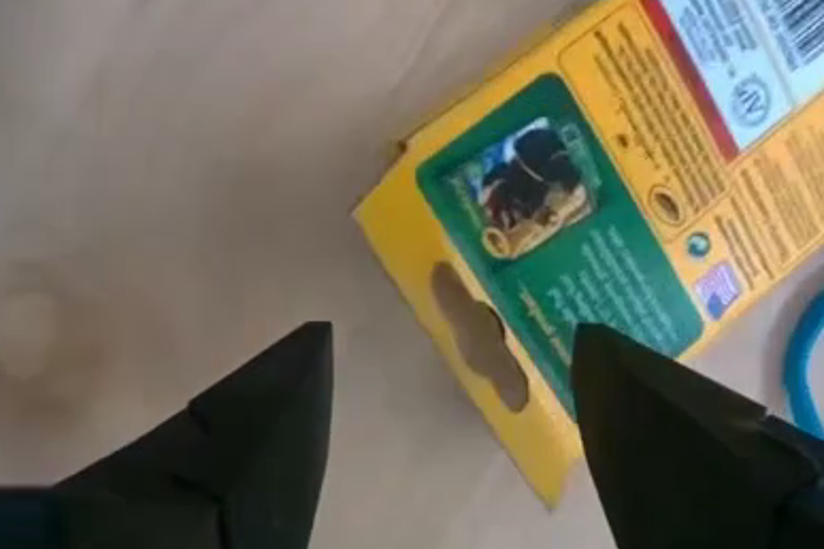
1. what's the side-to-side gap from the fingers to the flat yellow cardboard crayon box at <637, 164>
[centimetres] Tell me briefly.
Looks like 3.7 cm to the right.
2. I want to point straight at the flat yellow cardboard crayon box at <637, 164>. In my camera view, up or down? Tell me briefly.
That's a move up.
